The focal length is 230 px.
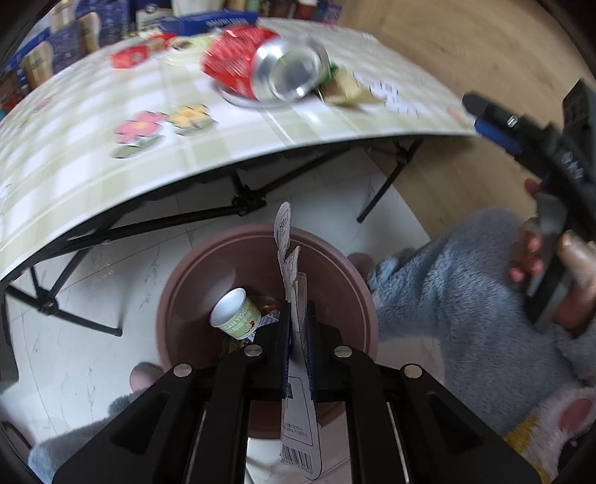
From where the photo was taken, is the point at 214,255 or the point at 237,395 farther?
the point at 214,255

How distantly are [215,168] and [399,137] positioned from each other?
17.6cm

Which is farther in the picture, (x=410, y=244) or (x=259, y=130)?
(x=410, y=244)

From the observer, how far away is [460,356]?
0.192 m

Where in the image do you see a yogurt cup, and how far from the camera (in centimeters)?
[234,315], 35.7 centimeters

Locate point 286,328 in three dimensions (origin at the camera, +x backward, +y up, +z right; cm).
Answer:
(-9.1, -3.4, -0.4)

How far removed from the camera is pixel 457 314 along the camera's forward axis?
21.6cm

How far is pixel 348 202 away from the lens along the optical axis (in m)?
0.781

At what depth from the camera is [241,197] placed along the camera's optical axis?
32.5 centimetres

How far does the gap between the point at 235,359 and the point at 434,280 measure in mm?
291

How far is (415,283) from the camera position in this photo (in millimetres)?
315

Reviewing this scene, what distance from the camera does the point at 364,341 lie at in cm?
26.2

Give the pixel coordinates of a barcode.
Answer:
[297,458]

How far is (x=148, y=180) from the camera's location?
0.107 meters

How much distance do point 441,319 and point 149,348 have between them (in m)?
0.626

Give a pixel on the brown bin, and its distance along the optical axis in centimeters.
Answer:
(178, 298), 24.1 centimeters

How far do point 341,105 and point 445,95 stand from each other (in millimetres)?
415

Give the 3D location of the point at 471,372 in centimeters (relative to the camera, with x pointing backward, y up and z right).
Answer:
(-16.5, -13.5, 19.0)

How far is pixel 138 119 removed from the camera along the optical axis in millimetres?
126
